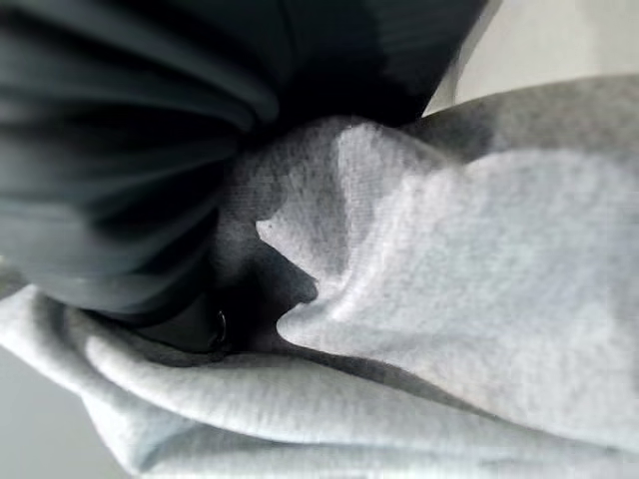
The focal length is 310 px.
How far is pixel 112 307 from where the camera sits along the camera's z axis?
2.82 inches

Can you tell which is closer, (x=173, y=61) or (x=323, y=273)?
(x=173, y=61)

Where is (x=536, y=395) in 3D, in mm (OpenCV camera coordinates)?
(50, 30, 68)

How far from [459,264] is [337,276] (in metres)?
0.025

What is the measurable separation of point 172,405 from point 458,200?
2.86 inches

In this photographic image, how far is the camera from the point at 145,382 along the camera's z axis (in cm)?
6.9

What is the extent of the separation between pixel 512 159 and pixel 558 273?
2.4 cm

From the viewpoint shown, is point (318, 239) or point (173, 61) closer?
point (173, 61)

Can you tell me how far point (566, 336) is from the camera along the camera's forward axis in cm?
6.4

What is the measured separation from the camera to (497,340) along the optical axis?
0.234ft

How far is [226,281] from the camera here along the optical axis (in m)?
0.082

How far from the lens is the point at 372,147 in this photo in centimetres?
6.5

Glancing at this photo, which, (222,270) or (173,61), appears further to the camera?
(222,270)

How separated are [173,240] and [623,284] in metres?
0.089

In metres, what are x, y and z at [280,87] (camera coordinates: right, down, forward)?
(-0.005, -0.034, 0.064)

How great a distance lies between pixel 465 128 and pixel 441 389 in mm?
59

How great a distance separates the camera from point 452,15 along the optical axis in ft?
0.188

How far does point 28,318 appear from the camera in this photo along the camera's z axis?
0.072 m

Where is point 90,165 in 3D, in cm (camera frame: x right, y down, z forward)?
(-3.3, -1.4, 4.9)

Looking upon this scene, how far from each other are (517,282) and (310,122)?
0.178 feet

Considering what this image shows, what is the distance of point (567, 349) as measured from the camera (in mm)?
64
